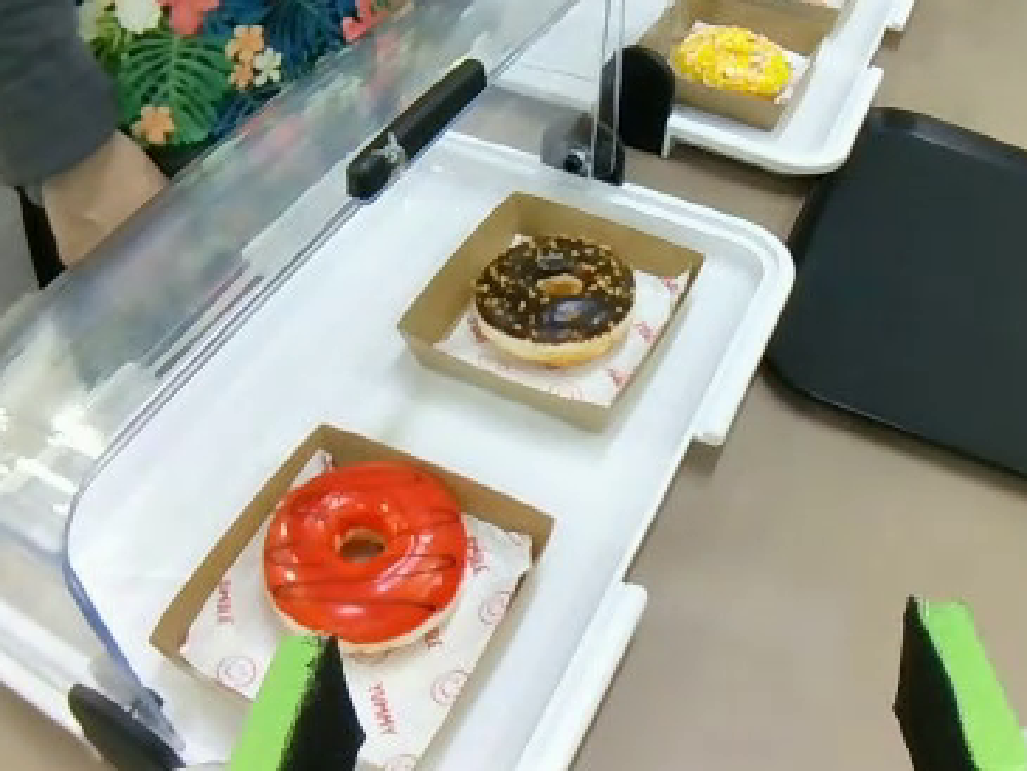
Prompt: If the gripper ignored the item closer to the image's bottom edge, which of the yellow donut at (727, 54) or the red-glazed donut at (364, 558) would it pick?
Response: The yellow donut.

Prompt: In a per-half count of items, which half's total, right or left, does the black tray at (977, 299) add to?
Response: Right.

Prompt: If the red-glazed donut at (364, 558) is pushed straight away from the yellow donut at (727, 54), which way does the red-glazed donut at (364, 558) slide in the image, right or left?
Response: Left.

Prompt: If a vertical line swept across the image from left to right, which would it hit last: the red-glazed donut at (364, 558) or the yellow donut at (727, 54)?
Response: The yellow donut.

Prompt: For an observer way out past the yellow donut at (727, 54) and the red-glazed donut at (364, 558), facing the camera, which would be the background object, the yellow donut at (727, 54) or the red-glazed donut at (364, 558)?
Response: The red-glazed donut.

